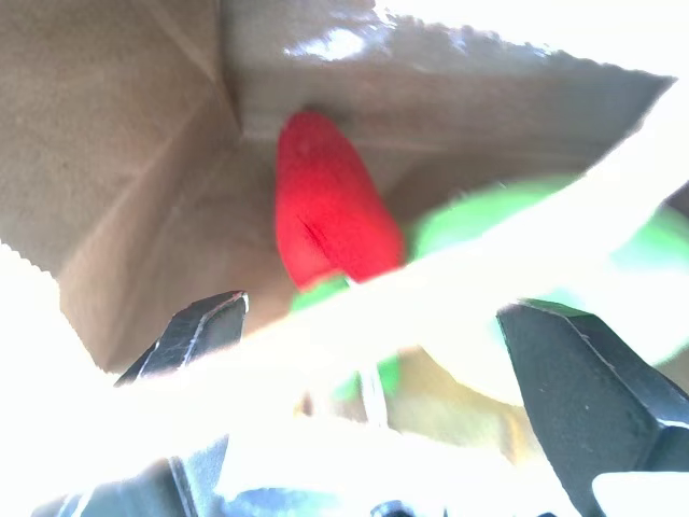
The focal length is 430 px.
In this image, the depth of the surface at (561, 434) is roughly 8.1 centimeters.
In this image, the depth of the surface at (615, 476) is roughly 6.5 centimeters.
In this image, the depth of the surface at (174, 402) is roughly 6.9 centimeters.
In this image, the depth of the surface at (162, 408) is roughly 6.7 centimeters.
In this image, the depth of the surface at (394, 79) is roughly 25.1 centimeters.
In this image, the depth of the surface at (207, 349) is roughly 7.8 centimeters.
